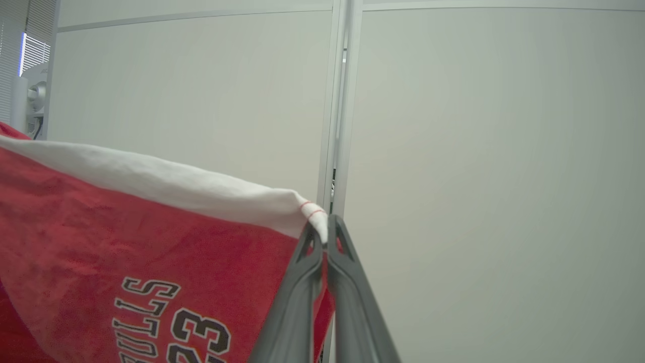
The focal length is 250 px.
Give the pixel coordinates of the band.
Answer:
(176,184)

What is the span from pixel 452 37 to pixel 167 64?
0.799 metres

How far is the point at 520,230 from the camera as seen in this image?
56.3 cm

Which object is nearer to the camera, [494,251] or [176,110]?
[494,251]

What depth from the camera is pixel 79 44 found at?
80.0cm

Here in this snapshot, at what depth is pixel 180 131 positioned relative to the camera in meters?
0.727

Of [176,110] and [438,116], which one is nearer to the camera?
[438,116]

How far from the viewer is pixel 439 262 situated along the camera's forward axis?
0.601m

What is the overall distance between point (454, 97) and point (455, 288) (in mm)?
459

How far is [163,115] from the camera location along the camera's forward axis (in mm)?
737

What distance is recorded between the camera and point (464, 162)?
58.8 cm

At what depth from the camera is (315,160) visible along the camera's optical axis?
660 mm

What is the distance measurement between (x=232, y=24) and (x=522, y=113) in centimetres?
79.6

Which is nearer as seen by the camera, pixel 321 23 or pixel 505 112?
pixel 505 112

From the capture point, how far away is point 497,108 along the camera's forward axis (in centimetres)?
56.9

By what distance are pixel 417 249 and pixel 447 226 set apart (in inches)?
3.57

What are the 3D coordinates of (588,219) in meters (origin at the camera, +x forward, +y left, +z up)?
(0.530, -0.598, -0.037)

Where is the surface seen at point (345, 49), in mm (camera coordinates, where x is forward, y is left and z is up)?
(647, -62, 403)
